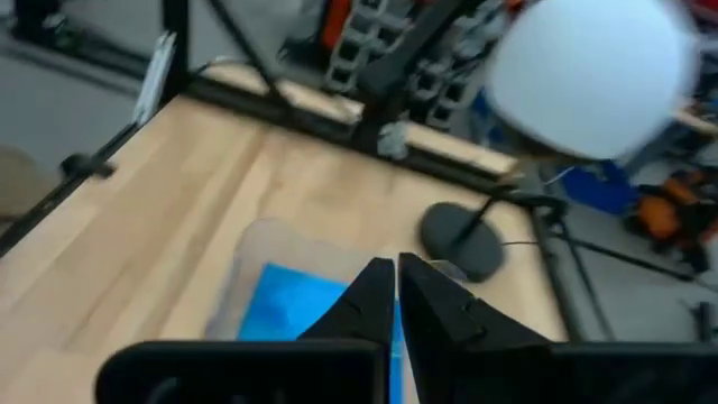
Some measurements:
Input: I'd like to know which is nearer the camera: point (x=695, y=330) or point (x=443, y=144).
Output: point (x=443, y=144)
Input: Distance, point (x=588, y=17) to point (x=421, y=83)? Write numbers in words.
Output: one hundred ninety-eight centimetres
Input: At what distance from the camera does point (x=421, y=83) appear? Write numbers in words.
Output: two hundred twenty-five centimetres
